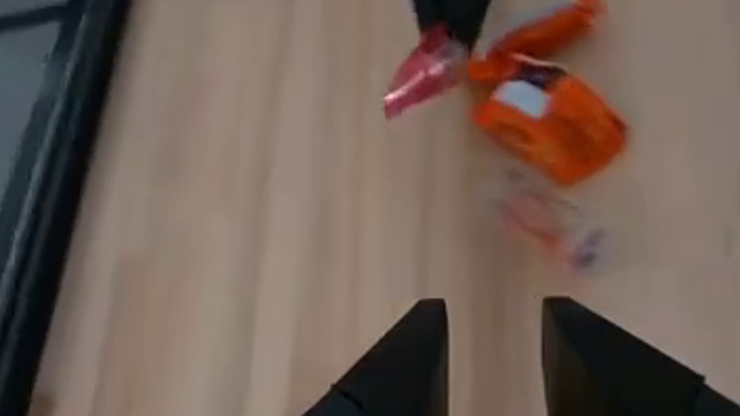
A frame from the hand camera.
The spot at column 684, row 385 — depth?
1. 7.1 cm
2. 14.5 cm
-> 1
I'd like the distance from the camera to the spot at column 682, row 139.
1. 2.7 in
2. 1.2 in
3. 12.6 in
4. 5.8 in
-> 3
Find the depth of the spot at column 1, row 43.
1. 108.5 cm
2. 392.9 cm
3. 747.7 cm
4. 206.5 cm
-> 4
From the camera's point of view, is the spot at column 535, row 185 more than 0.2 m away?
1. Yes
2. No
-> 1
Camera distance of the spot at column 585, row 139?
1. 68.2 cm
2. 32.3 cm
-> 2
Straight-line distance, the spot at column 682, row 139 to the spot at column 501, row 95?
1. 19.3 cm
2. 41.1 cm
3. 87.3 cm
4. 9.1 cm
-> 4
